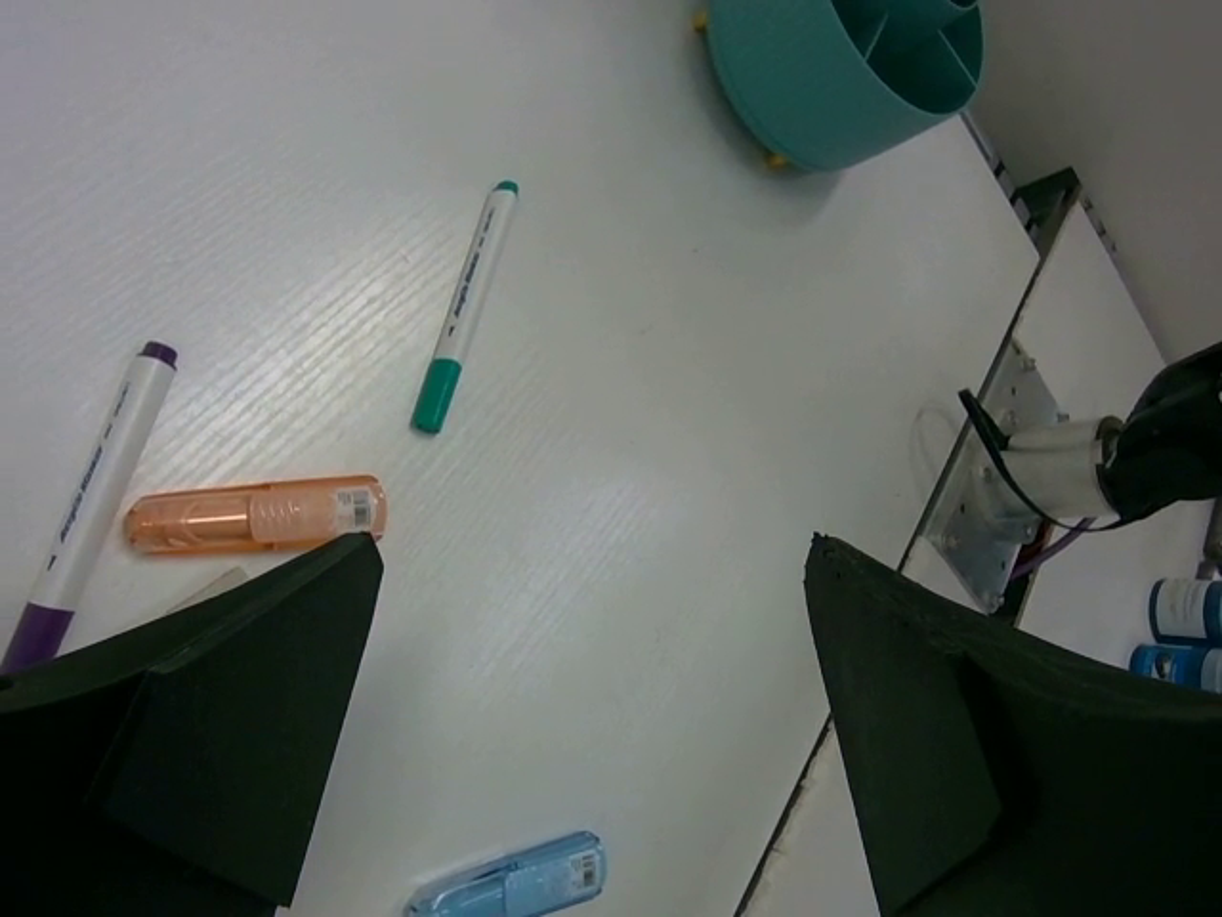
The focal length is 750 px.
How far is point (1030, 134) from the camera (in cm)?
66.7
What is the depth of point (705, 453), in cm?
39.7
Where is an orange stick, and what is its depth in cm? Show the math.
Pixel: (254, 516)
Opposite edges: (252, 483), (257, 554)
Apparent size = sqrt((257 - 252)^2 + (554 - 483)^2) = 71 px
Real size: about 2.5 cm
Distance = focal length * real size / apparent size = 750 * 2.5 / 71 = 26.4 cm
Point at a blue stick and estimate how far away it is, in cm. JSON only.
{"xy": [512, 879], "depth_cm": 30.1}
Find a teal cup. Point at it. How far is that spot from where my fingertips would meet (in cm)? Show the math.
Where the fingertips would meet: pixel (584, 552), depth: about 14.9 cm
Teal cup: pixel (842, 67), depth: about 36.5 cm
Forward = object depth - fingertip depth = 36.5 - 14.9 = 21.6 cm
Right of the fingertips: about 11.7 cm
Down from the fingertips: about -21.1 cm
Total distance = sqrt(forward^2 + right^2 + down^2) = sqrt(21.6^2 + 11.7^2 + (-21.1)^2) = 32.4 cm
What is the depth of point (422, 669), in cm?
30.0
